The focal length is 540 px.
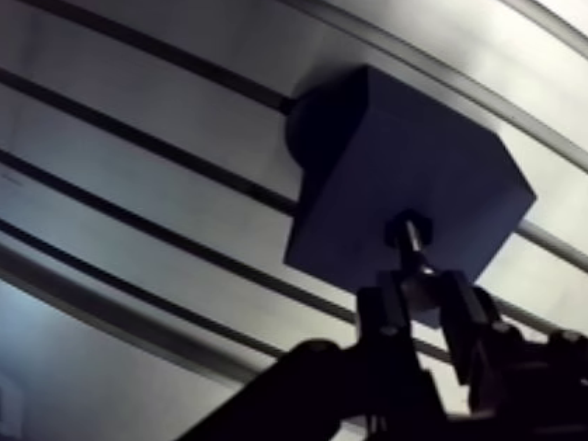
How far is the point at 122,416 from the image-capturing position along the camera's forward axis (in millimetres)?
374

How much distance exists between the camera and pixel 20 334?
0.345m

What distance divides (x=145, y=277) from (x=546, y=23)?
265mm

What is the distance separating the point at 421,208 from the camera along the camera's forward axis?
0.655 ft

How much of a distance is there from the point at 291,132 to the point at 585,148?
15.1 centimetres

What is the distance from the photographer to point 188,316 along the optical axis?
0.338 meters

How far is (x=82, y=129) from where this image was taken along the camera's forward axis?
27.7cm

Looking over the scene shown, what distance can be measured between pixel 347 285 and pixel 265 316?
11.6 cm

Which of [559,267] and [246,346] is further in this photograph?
[246,346]

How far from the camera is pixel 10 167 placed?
29.5cm

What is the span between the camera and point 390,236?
205 millimetres

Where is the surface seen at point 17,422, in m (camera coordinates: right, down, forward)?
(-0.244, 0.173, 0.402)

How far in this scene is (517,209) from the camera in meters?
0.197

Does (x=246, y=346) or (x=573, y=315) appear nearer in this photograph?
(x=573, y=315)

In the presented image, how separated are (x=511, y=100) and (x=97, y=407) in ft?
1.149

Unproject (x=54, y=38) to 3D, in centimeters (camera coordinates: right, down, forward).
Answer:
(-12.7, -9.6, 25.3)

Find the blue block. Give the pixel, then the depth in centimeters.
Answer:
[365,167], 19.4 centimeters

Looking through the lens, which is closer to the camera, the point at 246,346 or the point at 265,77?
the point at 265,77
